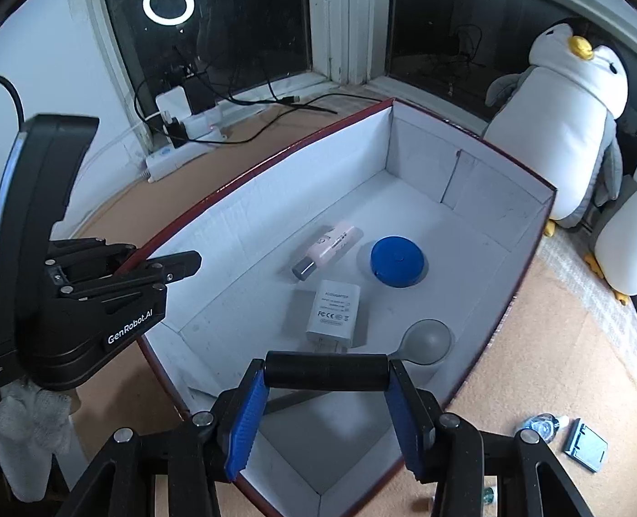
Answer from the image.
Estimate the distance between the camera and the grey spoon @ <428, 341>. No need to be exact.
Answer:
By my estimate, the grey spoon @ <428, 341> is 200 millimeters from the camera.
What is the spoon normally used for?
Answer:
It is used for scooping, stirring or eating food.
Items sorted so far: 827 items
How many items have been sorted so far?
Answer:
827 items
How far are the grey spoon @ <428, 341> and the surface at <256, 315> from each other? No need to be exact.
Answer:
The segment joining the grey spoon @ <428, 341> and the surface at <256, 315> has a length of 144 millimeters.
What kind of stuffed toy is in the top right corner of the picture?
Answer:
A plush penguin
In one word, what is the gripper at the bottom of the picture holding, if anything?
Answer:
Nothing
